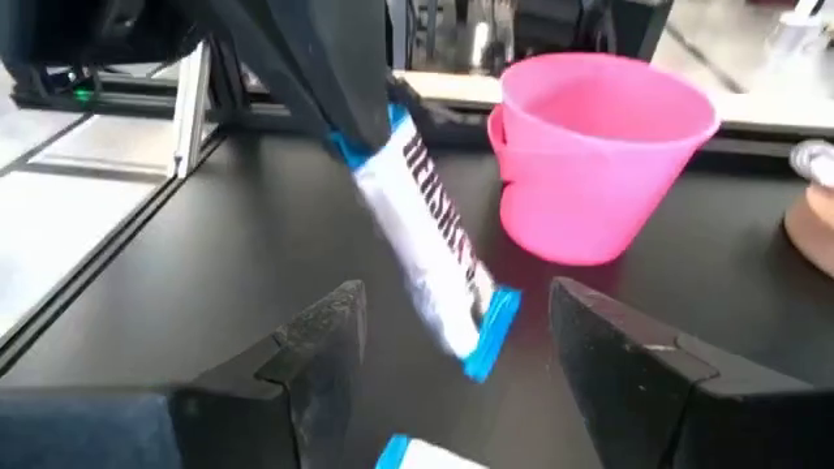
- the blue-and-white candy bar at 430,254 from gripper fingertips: 0.018 m
